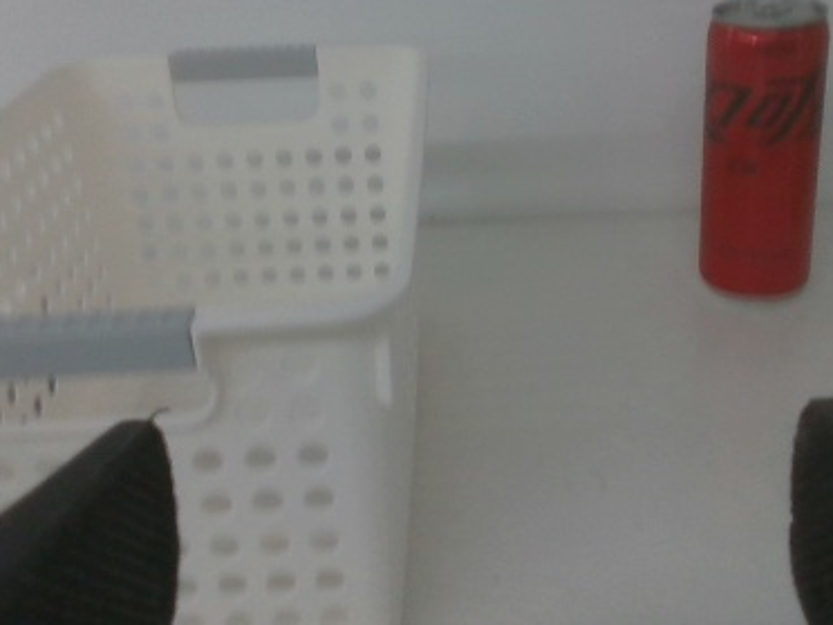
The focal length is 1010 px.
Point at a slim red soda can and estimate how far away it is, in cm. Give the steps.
Location: (769, 39)
Endpoints: (703, 142), (819, 150)
Size in pixels = sqrt((819 - 703)**2 + (150 - 142)**2) = 116 px
Real size ~ 5.4 cm
Depth = focal length * real size / size in pixels = 1010 * 5.4 / 116 = 47.0 cm
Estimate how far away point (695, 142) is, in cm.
62.2
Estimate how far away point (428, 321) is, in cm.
53.3
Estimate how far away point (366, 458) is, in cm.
27.4
